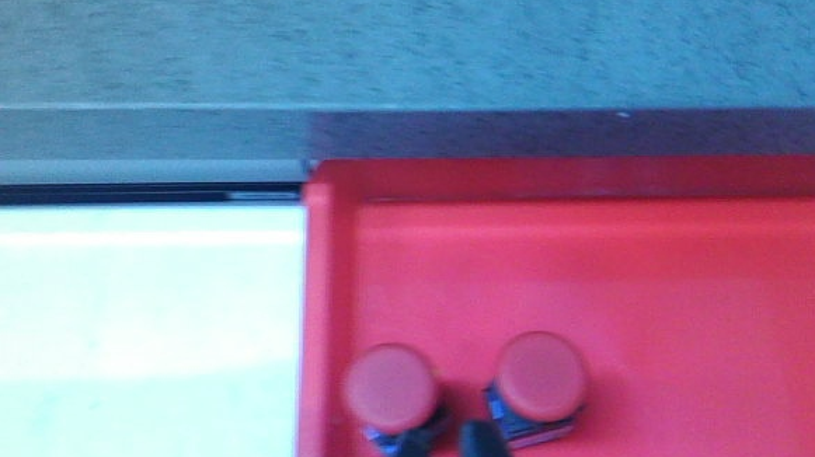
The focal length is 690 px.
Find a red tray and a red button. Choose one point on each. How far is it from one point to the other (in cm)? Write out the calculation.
Red tray: at (720, 289), depth: about 37.7 cm
Red button: at (542, 376), depth: about 27.8 cm
Gap across the image: about 11.6 cm
Depth gap = 37.7 - 27.8 = 9.9 cm
Straight-line distance = sqrt(gap across the image^2 + depth gap^2) = sqrt(11.6^2 + 9.9^2) = 15.3 cm
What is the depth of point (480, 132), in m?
0.33
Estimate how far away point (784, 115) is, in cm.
32.0
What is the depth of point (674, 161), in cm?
36.3
